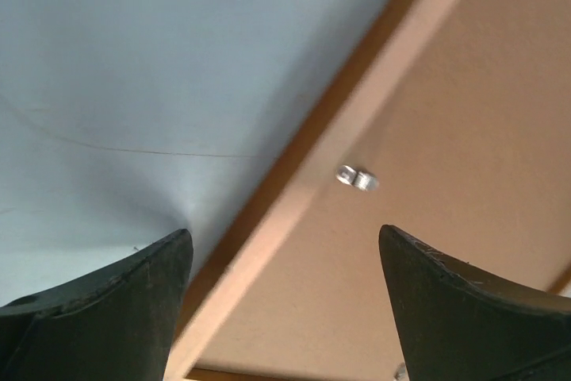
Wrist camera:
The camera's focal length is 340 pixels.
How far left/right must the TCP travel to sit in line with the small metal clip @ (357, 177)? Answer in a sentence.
The left/right displacement of the small metal clip @ (357, 177) relative to the tool tip is 37 millimetres right.
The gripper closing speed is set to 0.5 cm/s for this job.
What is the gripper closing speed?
The gripper closing speed is 0.5 cm/s.
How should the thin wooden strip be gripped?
Gently, across its narrow width.
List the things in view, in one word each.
Gripper, strip, board, fastener, surface
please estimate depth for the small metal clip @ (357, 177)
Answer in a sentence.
The estimated depth of the small metal clip @ (357, 177) from the camera is 171 millimetres.
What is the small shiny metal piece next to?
It is next to the wooden strip, on the brown board.
